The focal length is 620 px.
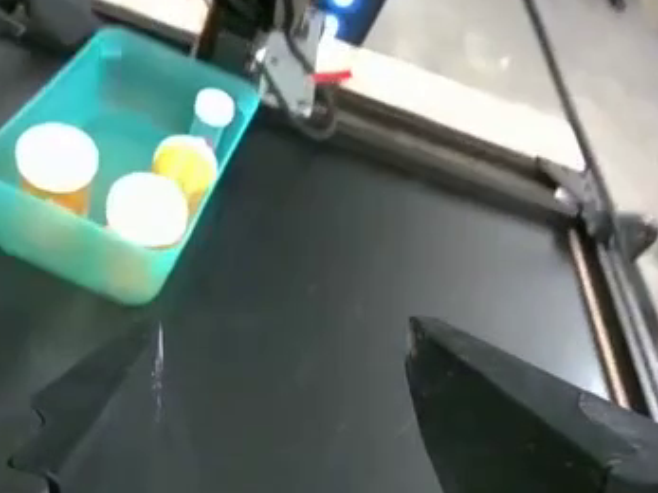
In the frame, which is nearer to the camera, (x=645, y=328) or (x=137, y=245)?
(x=137, y=245)

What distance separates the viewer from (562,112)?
2.726 metres

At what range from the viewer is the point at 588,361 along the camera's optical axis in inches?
19.80

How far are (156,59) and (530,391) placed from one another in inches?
16.53

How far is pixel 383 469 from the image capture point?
0.369m

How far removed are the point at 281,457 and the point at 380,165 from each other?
0.973 ft

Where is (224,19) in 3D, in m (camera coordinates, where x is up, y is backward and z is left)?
(0.183, -0.493, 0.085)

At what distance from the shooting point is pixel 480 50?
282.7cm

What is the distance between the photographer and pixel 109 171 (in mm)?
428

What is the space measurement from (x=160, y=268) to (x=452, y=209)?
0.991 ft

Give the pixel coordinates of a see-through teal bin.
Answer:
(112, 164)

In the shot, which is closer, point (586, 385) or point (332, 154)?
point (586, 385)

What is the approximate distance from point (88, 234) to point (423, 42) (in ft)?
8.369

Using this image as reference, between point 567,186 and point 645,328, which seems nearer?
point 645,328

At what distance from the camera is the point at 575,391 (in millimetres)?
81

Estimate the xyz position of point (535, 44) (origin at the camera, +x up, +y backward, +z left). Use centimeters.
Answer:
(95.6, -309.1, -96.1)

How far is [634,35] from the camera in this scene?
365.7 cm

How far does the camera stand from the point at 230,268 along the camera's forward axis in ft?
1.376
